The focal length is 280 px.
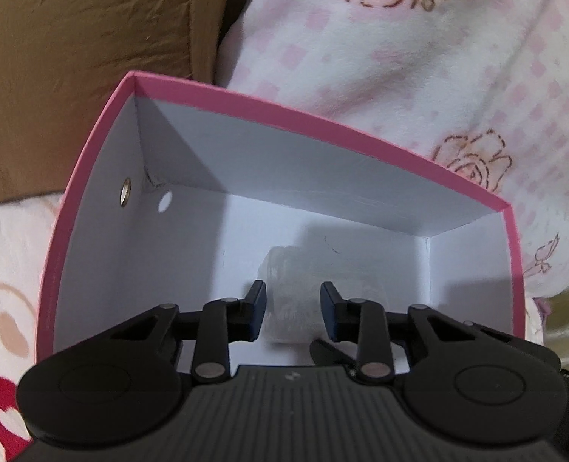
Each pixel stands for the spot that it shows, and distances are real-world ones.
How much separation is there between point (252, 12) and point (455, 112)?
0.474ft

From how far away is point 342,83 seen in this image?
141 mm

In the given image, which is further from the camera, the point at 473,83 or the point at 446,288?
the point at 446,288

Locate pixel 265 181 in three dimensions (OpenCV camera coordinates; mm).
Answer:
(-13, -34, 191)

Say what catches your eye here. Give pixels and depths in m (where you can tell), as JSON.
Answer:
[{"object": "brown cushion", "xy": [80, 65], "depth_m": 0.094}, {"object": "clear case", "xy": [284, 265]}, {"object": "pink box", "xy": [288, 114], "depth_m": 0.125}]

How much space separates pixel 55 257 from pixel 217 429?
81 millimetres

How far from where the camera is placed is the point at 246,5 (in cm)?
13.3

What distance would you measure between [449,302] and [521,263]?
84 mm

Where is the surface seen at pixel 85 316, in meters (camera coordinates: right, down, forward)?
(-0.095, 0.042, 0.106)

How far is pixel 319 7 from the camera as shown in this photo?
116 millimetres

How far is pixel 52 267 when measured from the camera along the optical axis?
0.242ft

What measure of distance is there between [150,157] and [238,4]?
11.8cm

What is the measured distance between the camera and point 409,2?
0.096 metres

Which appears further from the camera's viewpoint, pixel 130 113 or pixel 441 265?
pixel 441 265

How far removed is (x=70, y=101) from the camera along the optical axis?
10.7 cm

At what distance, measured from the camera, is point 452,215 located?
21.2 cm

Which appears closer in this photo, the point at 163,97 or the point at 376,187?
the point at 163,97

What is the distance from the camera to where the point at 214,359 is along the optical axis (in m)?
0.066
